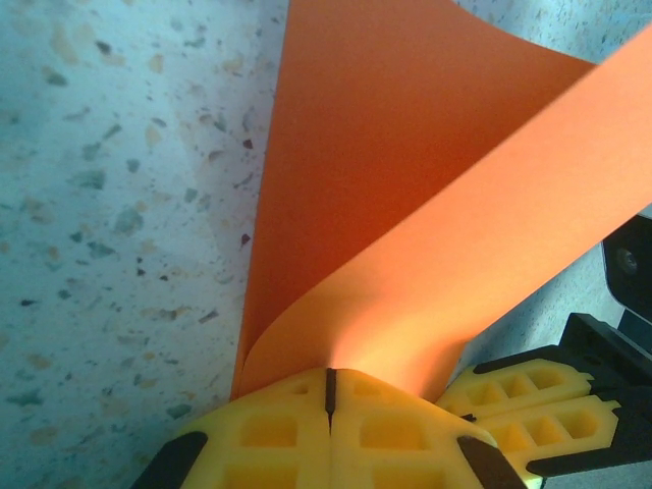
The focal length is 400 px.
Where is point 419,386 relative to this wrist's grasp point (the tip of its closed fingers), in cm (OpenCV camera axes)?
(3.0, 1.3, 3.9)

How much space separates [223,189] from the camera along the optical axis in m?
0.06

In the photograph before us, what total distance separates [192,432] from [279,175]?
44mm

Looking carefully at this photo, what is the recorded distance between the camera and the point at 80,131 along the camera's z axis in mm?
46

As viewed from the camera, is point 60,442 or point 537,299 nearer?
point 60,442

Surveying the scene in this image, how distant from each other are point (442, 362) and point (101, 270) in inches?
4.45

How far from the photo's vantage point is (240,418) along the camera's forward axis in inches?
2.67

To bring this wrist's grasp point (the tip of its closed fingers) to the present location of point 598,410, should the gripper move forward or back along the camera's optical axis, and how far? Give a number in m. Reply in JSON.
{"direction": "forward", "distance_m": 0.033}

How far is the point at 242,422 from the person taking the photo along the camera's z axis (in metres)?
0.07

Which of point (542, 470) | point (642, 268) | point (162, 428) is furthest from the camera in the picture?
point (642, 268)

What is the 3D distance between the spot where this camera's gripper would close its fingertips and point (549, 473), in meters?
0.07

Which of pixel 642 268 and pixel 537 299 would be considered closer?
pixel 642 268

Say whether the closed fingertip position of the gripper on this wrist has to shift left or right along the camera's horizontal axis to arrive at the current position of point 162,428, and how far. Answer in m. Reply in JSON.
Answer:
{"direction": "left", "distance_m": 0.029}

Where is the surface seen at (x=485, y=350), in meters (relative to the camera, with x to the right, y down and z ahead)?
(0.069, 0.046, 0.170)

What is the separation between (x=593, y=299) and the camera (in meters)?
0.31

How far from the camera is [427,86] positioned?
0.235ft

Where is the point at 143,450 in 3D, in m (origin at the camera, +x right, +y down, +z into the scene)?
(-0.030, 0.034, 0.065)

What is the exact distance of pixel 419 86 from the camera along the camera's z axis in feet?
0.23

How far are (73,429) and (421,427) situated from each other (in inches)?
2.09

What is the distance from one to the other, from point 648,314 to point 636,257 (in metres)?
0.02

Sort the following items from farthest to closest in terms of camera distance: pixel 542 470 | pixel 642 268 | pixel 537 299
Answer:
pixel 537 299 → pixel 642 268 → pixel 542 470

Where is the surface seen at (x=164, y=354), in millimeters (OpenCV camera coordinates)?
(-26, 17, 63)

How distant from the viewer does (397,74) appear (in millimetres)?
70

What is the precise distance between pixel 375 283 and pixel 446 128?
1.31 inches

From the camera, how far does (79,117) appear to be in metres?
0.04

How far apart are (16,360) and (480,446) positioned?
6.5cm

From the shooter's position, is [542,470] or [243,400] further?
[542,470]
